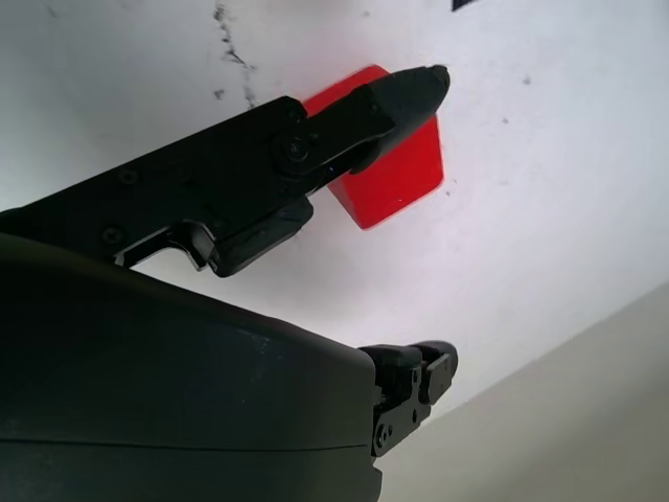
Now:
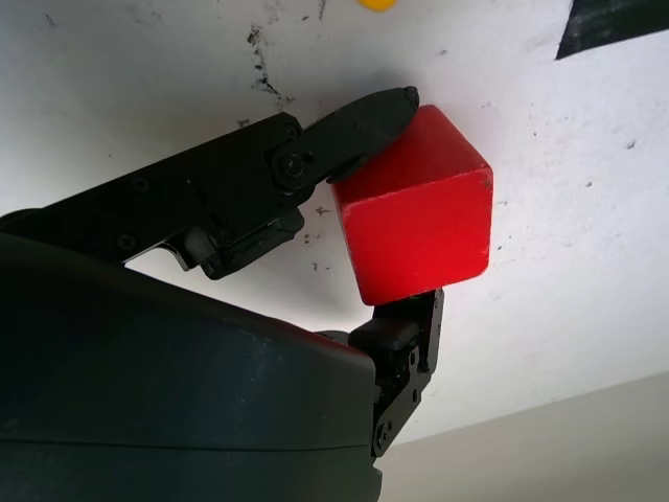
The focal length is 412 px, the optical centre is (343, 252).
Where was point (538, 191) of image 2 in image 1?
[468, 133]
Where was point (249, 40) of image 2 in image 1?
[216, 17]
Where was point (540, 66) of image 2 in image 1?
[443, 17]
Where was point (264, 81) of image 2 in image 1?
[231, 52]
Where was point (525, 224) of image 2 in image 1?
[464, 167]
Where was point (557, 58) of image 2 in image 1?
[454, 9]
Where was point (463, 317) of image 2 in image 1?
[433, 274]
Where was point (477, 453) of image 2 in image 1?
[478, 438]
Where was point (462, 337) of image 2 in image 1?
[436, 297]
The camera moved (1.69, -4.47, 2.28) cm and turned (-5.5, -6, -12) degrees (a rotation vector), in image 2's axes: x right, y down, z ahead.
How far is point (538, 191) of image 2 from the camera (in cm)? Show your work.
Match in image 1: (468, 133)
Lens distortion: small
Corrected for the turn = (468, 133) rotated by (5.5, 6, 12) degrees = (550, 119)
Shift in y = 119 − 191 = -72 px
Pixels from centre = 119 − 252 = -133 px
Depth = (focal length × move down − pixels from centre × move ahead) ÷ shift = (412 × (-4.47) − (-133) × 2.28) ÷ (-72) = (-1841.64 − (-303.24)) ÷ (-72) = -1538.4 ÷ (-72) = 21.4 cm
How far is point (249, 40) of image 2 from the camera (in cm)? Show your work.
Match in image 1: (216, 17)
Lens distortion: small
Corrected for the turn = (216, 17) rotated by (5.5, 6, 12) degrees = (313, -51)
Shift in y = -51 − 40 = -91 px
Pixels from centre = -51 − 252 = -303 px
Depth = (focal length × move down − pixels from centre × move ahead) ÷ shift = (412 × (-4.47) − (-303) × 2.28) ÷ (-91) = (-1841.64 − (-690.84)) ÷ (-91) = -1150.8 ÷ (-91) = 12.6 cm
